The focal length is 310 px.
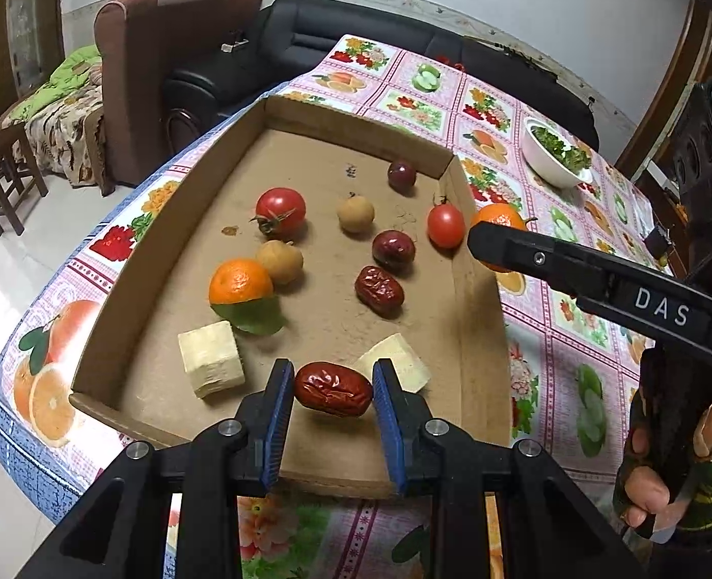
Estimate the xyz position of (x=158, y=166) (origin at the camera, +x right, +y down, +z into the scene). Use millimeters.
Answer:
(-908, -573, 1166)

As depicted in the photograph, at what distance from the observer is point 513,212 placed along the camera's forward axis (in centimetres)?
14.4

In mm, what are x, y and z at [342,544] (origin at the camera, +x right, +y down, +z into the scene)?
(-4, 121, 113)

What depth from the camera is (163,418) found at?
0.123 meters

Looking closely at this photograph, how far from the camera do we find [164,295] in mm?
158

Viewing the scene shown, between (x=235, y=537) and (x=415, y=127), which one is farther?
(x=415, y=127)

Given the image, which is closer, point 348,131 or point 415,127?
point 348,131

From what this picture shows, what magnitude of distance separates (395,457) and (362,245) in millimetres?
166

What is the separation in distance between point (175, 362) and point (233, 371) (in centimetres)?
4.2

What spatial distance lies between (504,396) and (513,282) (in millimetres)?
141

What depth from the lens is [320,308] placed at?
183 mm

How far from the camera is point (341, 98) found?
0.370m

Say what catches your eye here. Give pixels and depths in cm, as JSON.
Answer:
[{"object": "leaf", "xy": [253, 315], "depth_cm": 14.4}, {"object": "shallow cardboard tray", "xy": [475, 279], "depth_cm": 21.1}, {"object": "dark round fruit", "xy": [401, 174], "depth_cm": 26.3}, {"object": "wrinkled red date", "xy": [332, 389], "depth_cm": 11.4}]

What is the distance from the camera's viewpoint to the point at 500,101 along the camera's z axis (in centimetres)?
47.4

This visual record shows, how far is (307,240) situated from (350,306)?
0.056 metres

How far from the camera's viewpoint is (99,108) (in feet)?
2.769

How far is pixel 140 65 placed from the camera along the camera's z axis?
0.729 meters
